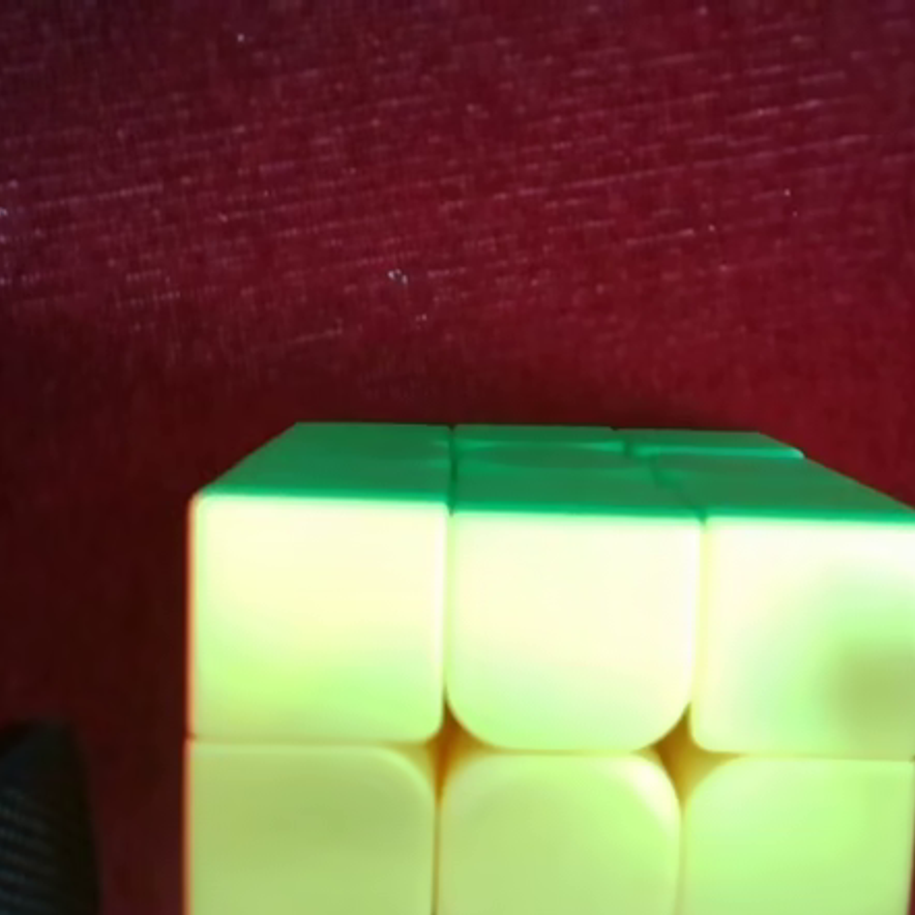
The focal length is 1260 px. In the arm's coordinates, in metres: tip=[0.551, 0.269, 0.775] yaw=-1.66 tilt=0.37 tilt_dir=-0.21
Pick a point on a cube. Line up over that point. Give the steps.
Cube: at (559, 725)
Going straight down, the gripper lands at: (603, 792)
Offset right in the image ≈ -0.005 m
Offset up in the image ≈ 0.011 m
Image right, in the arm's axes = (cos(yaw), sin(yaw)) = (cos(-1.66), sin(-1.66)) = (-0.089, -0.996)
Image up, in the arm's axes = (-sin(yaw), cos(yaw)) = (0.996, -0.089)
Move = offset right × image right + offset up × image up = -0.005 × (-0.089, -0.996) + 0.011 × (0.996, -0.089) = (0.011, 0.004) m
Goal = tip + move = (0.551, 0.269) + (0.011, 0.004) = (0.562, 0.273) m
Distance to move = √(0.011² + 0.004²) = 0.012 m
Lined up before moving (within 0.02 m)? 0.012 < 0.02, so yes
